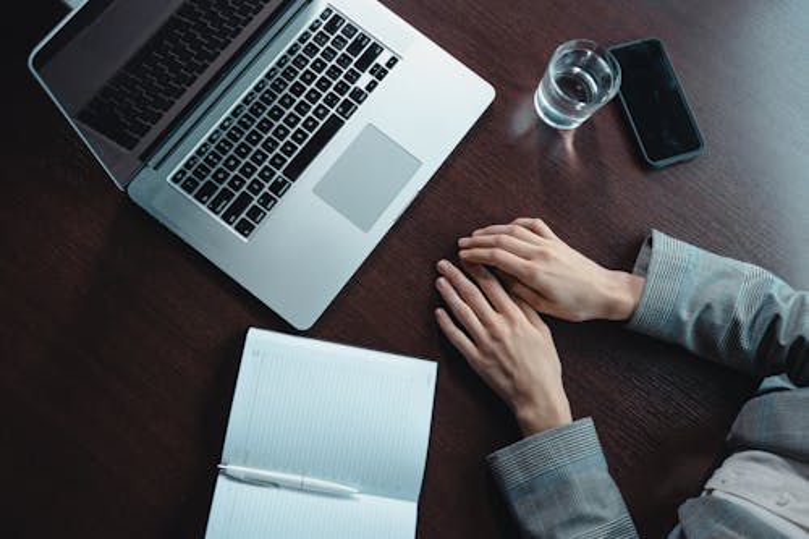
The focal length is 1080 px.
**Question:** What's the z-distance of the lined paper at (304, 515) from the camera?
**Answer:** 111.0 centimetres

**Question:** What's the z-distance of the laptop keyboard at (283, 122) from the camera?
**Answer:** 120.7 centimetres

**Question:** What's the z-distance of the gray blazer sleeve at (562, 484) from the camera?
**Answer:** 114.6 centimetres

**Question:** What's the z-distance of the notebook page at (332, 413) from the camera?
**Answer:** 114.3 centimetres

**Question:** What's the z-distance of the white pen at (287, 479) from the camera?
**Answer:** 111.3 centimetres

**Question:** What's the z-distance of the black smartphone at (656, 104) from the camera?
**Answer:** 126.8 centimetres

